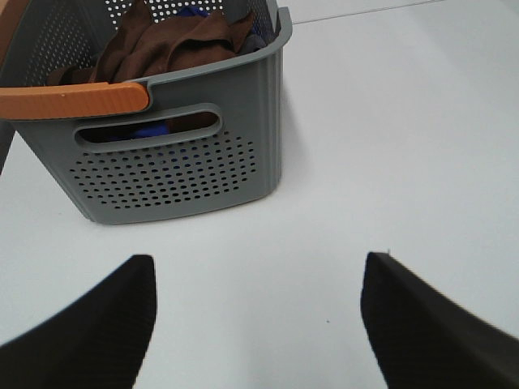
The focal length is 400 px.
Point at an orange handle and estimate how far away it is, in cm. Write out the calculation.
Pixel: (74, 99)
Edges: (74, 85), (76, 118)
Size in pixels = √((76 - 74)² + (118 - 85)²) = 33 px
Actual size ≈ 2.5 cm
Distance = focal length · actual size / size in pixels = 400 · 2.5 / 33 = 30.3 cm
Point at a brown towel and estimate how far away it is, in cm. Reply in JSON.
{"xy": [187, 41], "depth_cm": 41.6}
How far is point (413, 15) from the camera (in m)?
0.694
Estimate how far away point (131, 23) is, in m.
0.497
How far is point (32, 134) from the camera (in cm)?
32.9
